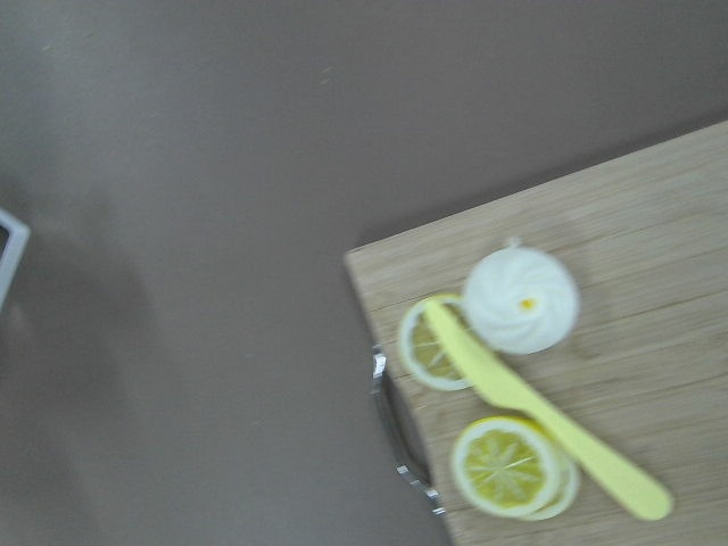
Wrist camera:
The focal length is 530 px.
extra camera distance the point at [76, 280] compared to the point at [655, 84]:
95 millimetres
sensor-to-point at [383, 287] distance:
319 millimetres
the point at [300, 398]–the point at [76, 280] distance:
188 millimetres
